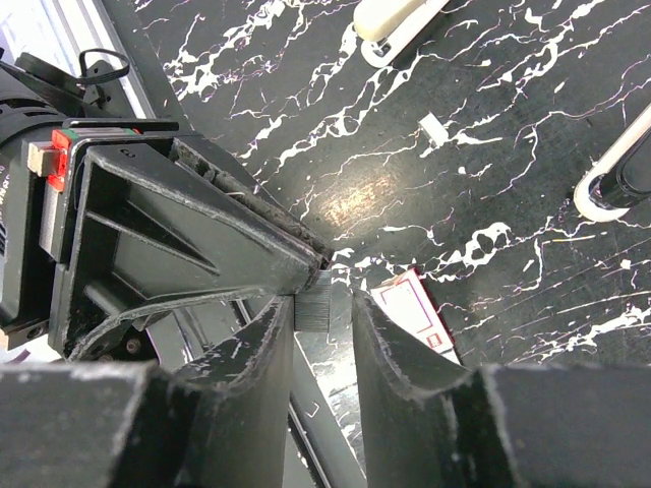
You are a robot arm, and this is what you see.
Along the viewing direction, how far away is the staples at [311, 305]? 13.8 cm
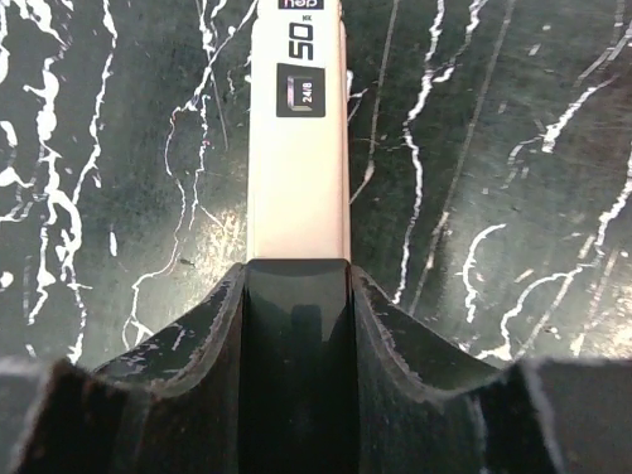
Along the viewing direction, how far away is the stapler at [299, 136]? 13.7 cm
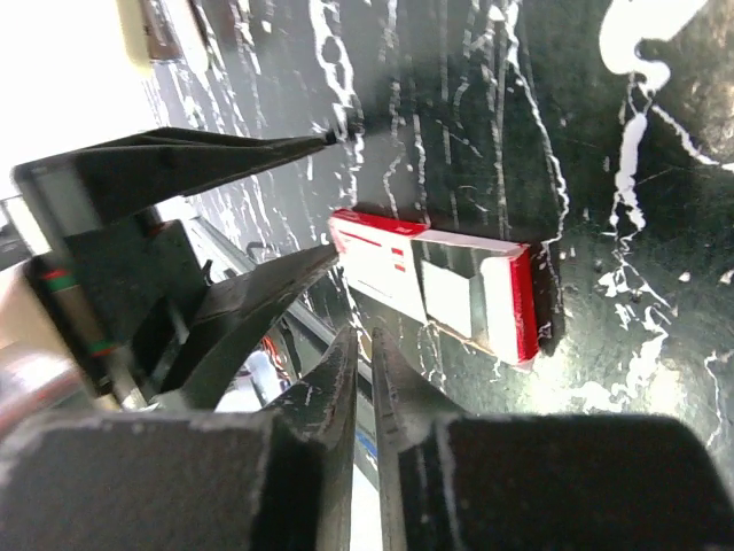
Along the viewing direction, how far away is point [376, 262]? 19.9 cm
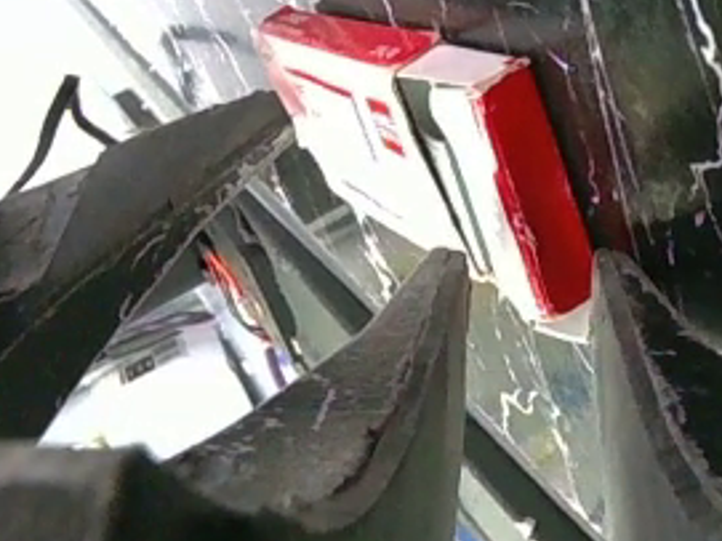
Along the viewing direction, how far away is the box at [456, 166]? 15.3 cm
